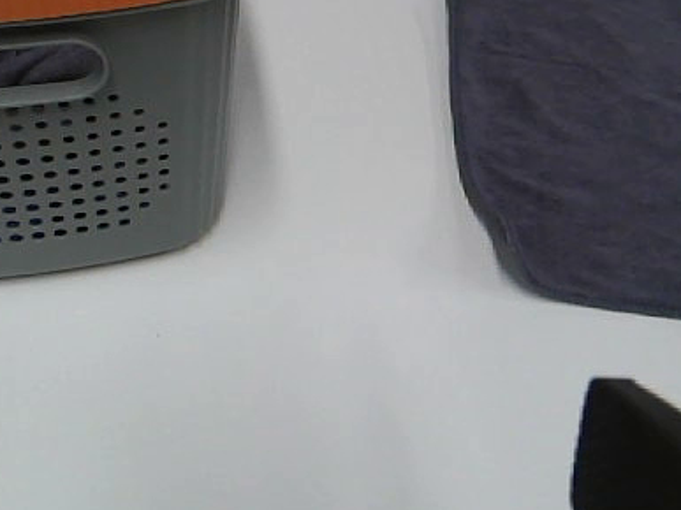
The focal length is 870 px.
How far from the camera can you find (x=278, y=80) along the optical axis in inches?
22.59

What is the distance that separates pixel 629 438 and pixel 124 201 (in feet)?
1.106

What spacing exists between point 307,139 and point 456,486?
234 millimetres

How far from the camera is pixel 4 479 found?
14.71 inches

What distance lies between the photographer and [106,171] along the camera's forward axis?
1.288ft

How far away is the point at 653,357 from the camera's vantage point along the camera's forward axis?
18.36 inches

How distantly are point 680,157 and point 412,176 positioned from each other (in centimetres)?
17.6

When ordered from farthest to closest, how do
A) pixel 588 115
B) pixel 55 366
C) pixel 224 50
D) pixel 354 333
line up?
pixel 588 115 → pixel 354 333 → pixel 55 366 → pixel 224 50

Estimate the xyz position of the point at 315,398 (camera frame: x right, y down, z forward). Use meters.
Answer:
(-0.012, 0.069, 0.422)

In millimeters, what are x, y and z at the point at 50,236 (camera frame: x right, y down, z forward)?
(-141, -9, 415)

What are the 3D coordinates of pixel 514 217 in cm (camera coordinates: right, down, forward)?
(10.1, -2.2, 51.6)

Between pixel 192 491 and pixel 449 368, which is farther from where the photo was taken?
pixel 449 368

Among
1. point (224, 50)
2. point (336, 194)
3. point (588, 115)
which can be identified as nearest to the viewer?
point (224, 50)

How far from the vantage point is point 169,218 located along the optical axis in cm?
43.6

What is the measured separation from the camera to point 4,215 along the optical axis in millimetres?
395

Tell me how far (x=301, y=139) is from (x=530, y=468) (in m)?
0.238

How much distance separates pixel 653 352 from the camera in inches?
18.43

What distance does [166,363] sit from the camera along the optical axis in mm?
422

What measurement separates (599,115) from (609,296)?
0.156 meters

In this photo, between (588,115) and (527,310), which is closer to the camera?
(527,310)

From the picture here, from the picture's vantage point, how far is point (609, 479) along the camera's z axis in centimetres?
11.5

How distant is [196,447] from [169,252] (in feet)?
0.381

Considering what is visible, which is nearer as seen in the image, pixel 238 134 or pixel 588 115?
pixel 238 134
